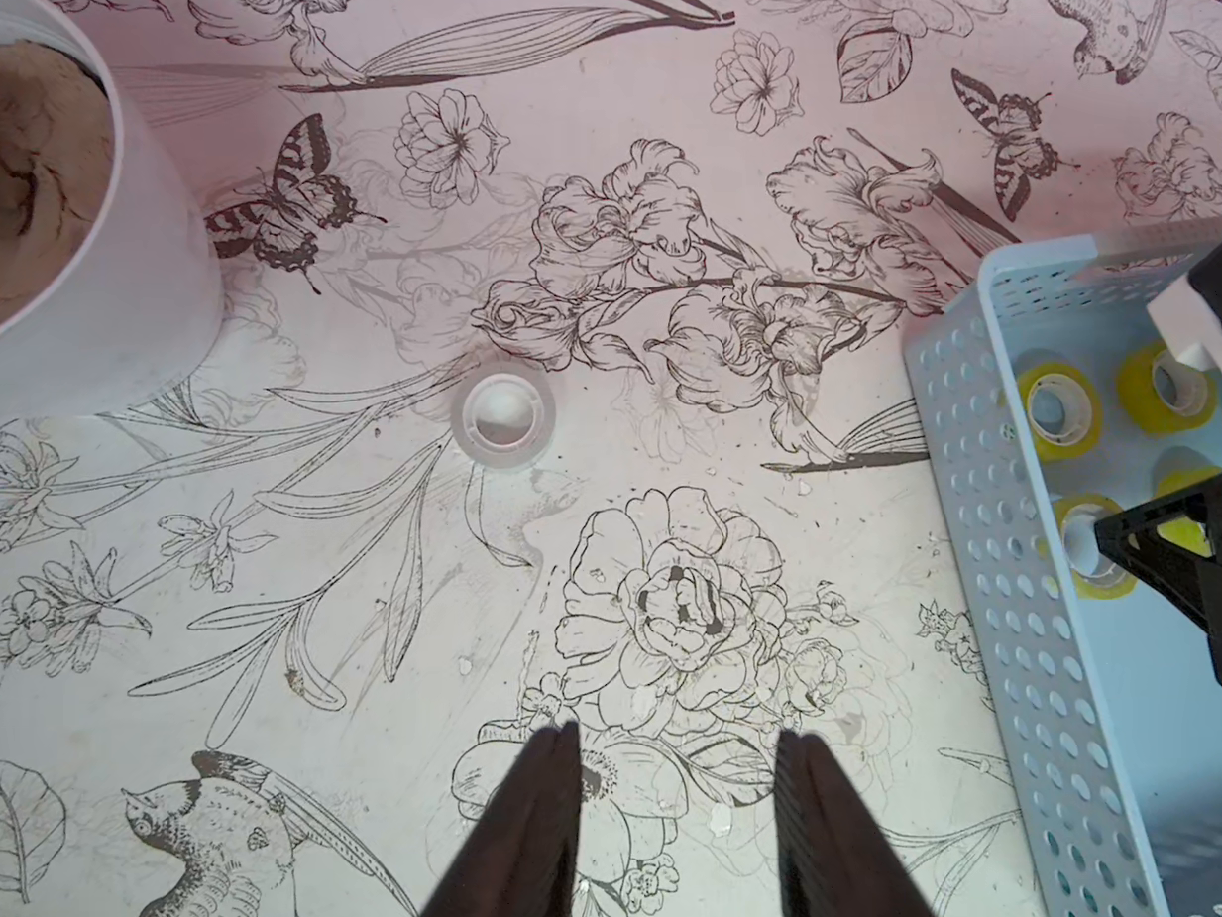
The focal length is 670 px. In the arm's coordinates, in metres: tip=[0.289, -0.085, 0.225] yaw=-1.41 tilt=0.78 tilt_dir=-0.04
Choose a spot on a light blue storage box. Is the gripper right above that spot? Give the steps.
Light blue storage box: at (1038, 630)
Going straight down, the gripper lands at: (588, 654)
Gap right in the image ≈ 0.183 m
Gap up in the image ≈ 0.011 m
Image right, in the arm's axes = (cos(yaw), sin(yaw)) = (cos(-1.41), sin(-1.41)) = (0.160, -0.987)
Image up, in the arm's axes = (-sin(yaw), cos(yaw)) = (0.987, 0.160)
Move = gap right · image right + gap up · image up = 0.183 · (0.160, -0.987) + 0.011 · (0.987, 0.160) = (0.040, -0.179) m
Target = tip + move = (0.289, -0.085) + (0.040, -0.179) = (0.329, -0.264) m
Distance to move = √(0.040² + (-0.179)²) = 0.183 m
Lined up (within 0.02 m)? 0.183 ≥ 0.02, so no
